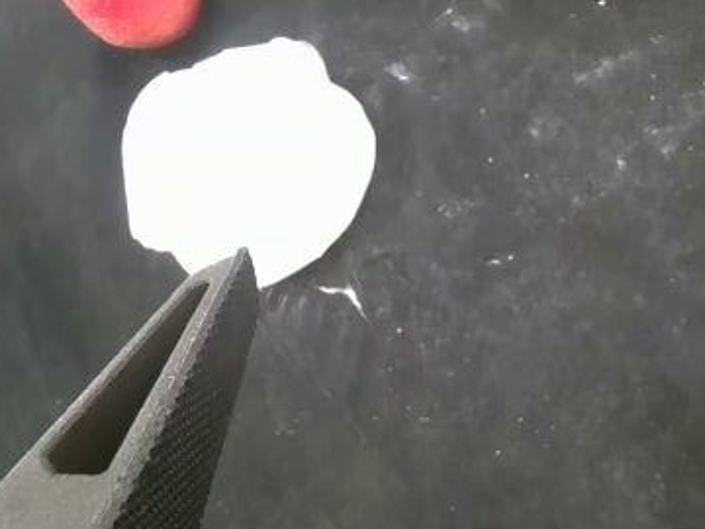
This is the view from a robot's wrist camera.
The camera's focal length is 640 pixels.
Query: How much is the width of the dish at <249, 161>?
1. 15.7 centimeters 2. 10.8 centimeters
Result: 2. 10.8 centimeters
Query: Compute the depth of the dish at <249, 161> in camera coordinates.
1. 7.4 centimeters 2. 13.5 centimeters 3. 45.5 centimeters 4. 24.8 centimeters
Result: 4. 24.8 centimeters
